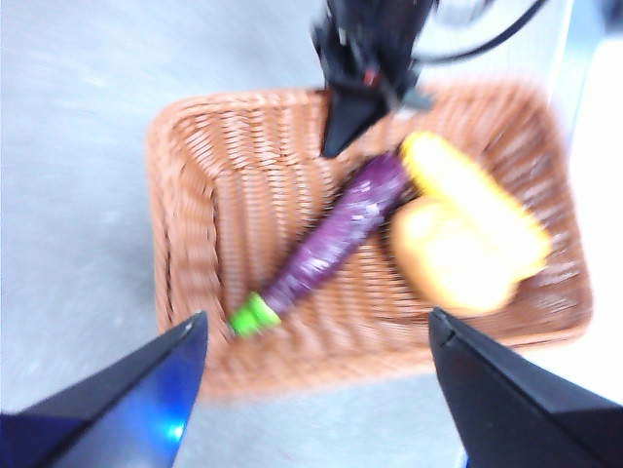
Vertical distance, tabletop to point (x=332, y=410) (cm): 1.9
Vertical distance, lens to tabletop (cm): 43.3
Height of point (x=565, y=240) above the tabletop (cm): 8.3
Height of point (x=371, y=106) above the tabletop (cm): 14.1
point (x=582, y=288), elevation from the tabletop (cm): 9.1
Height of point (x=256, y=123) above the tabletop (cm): 12.0
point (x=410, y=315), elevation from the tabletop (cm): 6.4
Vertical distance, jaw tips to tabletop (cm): 29.8
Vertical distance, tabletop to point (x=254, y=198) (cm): 6.1
